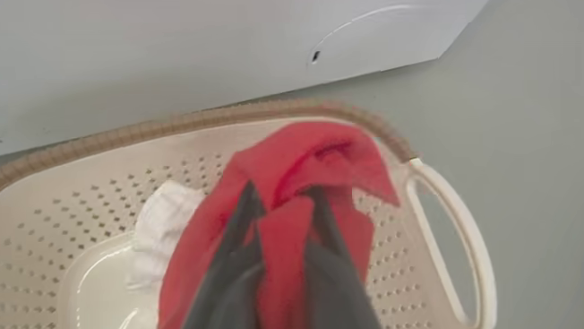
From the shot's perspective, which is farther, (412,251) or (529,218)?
(529,218)

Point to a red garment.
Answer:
(303,160)

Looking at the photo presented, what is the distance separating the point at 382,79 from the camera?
492 mm

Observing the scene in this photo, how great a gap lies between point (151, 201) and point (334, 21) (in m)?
0.200

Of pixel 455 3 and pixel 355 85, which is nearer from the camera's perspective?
pixel 455 3

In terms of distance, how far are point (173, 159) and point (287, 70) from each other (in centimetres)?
14.1

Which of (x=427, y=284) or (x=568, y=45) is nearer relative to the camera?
(x=427, y=284)

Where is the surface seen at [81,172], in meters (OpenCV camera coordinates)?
(-0.137, 0.005, 0.286)

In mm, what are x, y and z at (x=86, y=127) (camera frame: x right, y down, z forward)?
(-180, -32, 384)

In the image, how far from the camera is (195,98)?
1.289 ft

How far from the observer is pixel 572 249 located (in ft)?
1.473

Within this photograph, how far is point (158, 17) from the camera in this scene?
27.8 cm

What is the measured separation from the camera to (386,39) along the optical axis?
0.398 metres

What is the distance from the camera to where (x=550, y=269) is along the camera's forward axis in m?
0.439

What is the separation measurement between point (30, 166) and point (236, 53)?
0.542 ft

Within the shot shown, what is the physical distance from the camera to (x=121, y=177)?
0.310 meters

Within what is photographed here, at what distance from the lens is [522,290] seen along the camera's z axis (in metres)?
0.429

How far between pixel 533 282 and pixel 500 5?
33.9 centimetres
